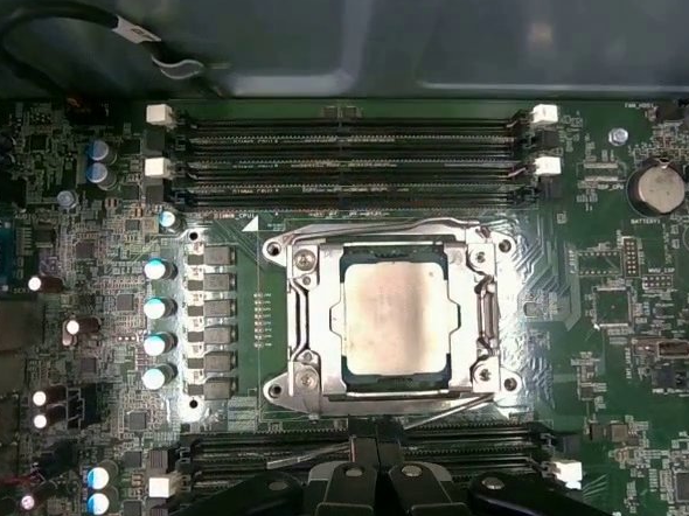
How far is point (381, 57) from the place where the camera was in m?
0.17

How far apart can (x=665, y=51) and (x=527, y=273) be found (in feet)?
0.31

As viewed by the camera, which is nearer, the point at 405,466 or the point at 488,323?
the point at 405,466

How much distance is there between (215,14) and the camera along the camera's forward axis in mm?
146

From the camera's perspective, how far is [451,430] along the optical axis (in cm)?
18.4

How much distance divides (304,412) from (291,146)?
0.353 ft

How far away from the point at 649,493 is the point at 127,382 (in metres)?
0.22

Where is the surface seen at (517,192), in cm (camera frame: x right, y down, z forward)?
(7.1, -2.7, 18.8)

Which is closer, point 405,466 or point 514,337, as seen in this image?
point 405,466

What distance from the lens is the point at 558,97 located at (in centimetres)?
19.9

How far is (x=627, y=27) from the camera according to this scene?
0.15m

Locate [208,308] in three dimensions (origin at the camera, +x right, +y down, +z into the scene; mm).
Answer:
(-53, 20, 179)

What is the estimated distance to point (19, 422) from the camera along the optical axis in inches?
7.00

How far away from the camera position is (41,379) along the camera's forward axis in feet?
0.59

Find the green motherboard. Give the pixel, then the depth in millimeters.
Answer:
[92,210], 187 millimeters

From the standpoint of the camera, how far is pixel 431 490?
0.10 meters

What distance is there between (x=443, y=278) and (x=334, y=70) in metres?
0.09

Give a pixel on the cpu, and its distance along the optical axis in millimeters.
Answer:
(397, 320), 181 millimeters

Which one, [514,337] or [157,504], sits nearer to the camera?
[157,504]
